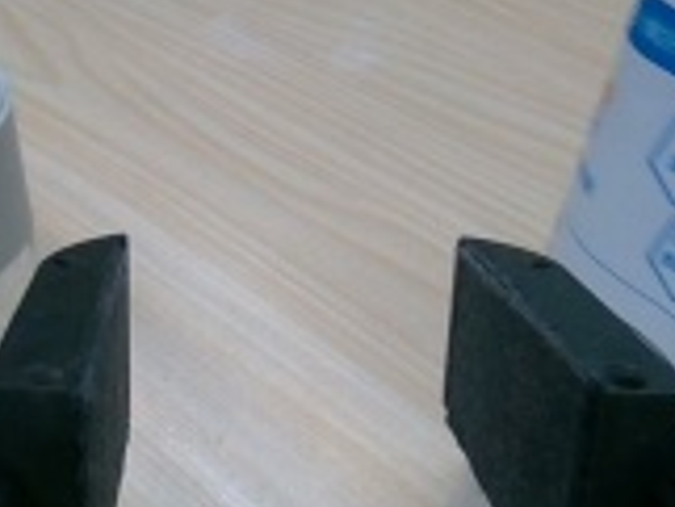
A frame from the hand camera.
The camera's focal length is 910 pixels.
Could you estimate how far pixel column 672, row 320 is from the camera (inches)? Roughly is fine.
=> 5
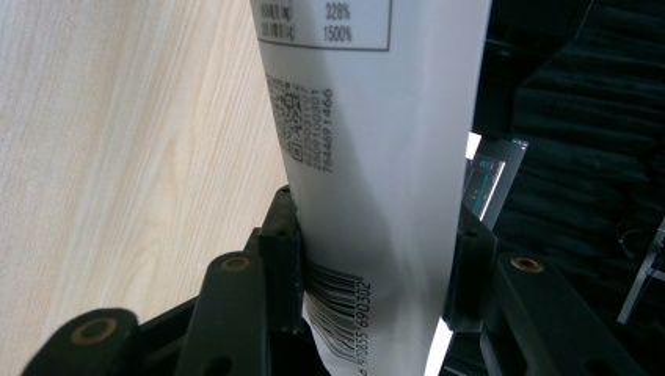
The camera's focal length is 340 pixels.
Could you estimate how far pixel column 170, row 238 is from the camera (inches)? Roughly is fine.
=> 10
